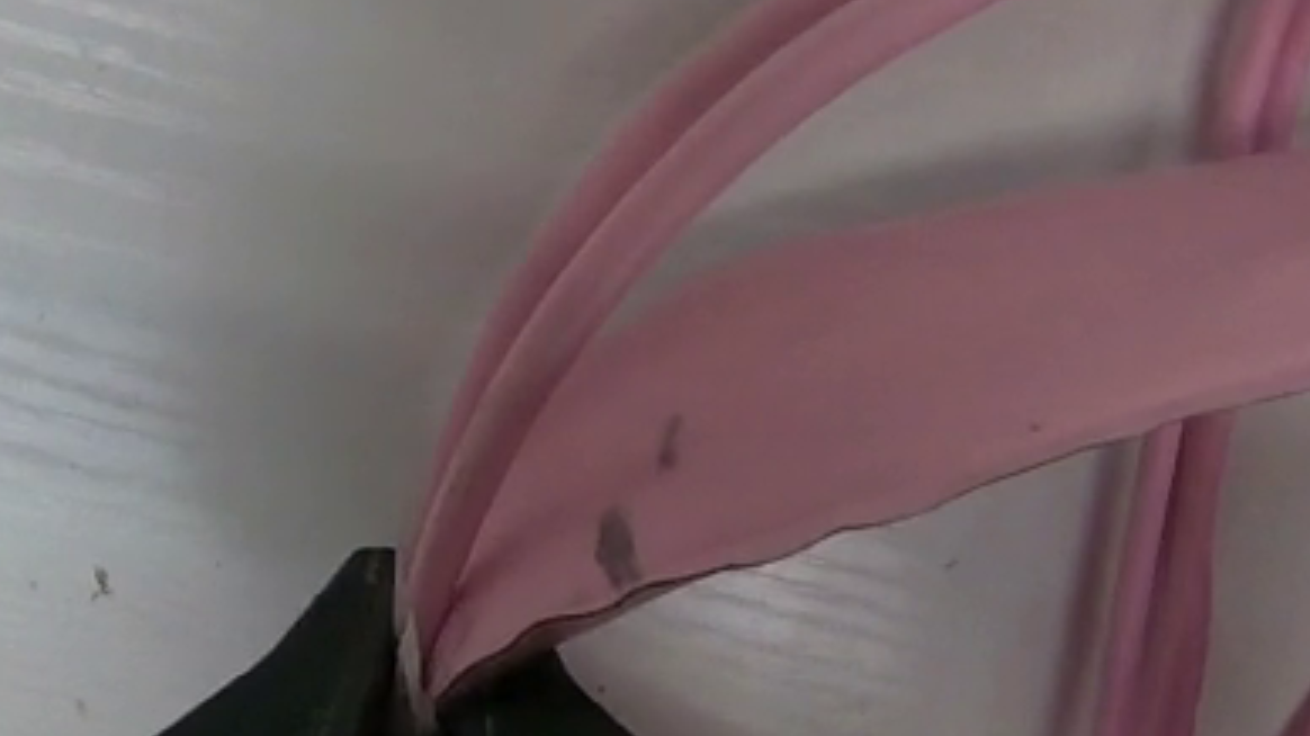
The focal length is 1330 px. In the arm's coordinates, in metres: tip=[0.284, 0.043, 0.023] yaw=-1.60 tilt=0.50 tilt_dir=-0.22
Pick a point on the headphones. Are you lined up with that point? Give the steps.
Headphones: at (849, 379)
Spot straight below the gripper: (425, 536)
Error right in the image ≈ 0.031 m
Error up in the image ≈ 0.038 m
Image right, in the arm's axes = (cos(yaw), sin(yaw)) = (cos(-1.60), sin(-1.60)) = (-0.029, -1.000)
Image up, in the arm's axes = (-sin(yaw), cos(yaw)) = (1.000, -0.029)
Move = error right × image right + error up × image up = 0.031 × (-0.029, -1.000) + 0.038 × (1.000, -0.029) = (0.037, -0.032) m
New position = tip + move = (0.284, 0.043) + (0.037, -0.032) = (0.321, 0.011) m
Distance to move = √(0.037² + (-0.032)²) = 0.049 m
Lined up (within 0.02 m)? 0.049 ≥ 0.02, so no
